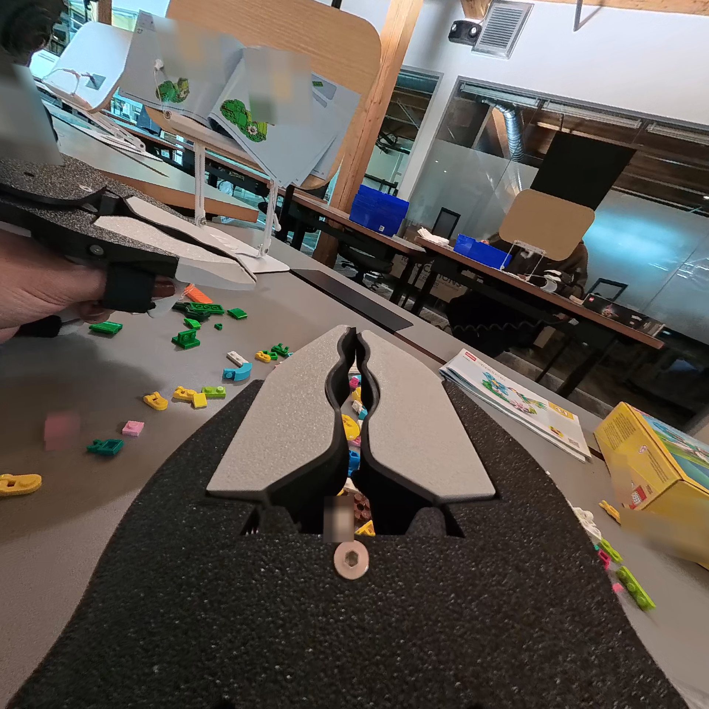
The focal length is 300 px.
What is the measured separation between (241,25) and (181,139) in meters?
4.044

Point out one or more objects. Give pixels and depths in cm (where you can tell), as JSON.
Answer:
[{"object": "stand", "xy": [199, 184], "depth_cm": 52.7}, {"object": "open instruction book", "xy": [245, 103]}]

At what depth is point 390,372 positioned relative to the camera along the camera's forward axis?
99mm

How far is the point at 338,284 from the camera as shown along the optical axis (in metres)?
0.632

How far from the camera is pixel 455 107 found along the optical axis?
3.433 m

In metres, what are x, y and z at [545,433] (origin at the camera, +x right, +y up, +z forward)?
(0.238, -0.099, 0.371)

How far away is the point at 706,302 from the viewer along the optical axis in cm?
270.7

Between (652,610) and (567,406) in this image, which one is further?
(567,406)

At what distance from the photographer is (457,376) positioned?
41.7 centimetres

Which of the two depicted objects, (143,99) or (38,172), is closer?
(38,172)

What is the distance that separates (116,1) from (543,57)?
6.582 m

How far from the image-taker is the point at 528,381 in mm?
537

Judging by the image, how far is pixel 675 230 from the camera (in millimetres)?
2711

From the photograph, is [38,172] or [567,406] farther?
[567,406]

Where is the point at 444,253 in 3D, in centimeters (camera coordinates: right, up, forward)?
(48.3, 54.2, 159.2)

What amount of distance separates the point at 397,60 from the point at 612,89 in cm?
199.9

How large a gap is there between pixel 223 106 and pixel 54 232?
38.3 centimetres

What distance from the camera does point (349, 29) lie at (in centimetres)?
41.6
